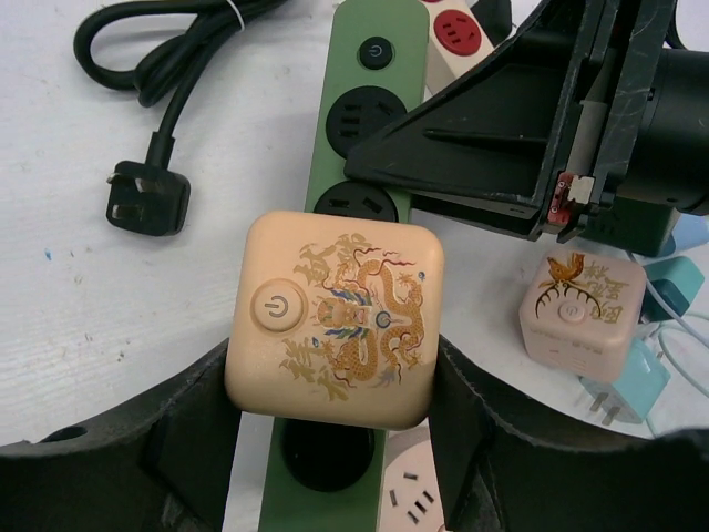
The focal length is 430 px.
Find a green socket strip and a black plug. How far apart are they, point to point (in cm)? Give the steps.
Green socket strip: at (388, 61), depth ≈ 19.0 cm
Black plug: at (149, 198), depth ≈ 21.8 cm
Offset across the image ≈ 13.3 cm
Depth offset = 21.8 − 19.0 = 2.8 cm
Total distance = √(offset across the image² + depth offset²) = √(13.3² + 2.8²) = 13.6 cm
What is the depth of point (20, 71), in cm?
23.4
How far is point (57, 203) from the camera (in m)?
0.225
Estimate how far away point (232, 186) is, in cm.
25.6
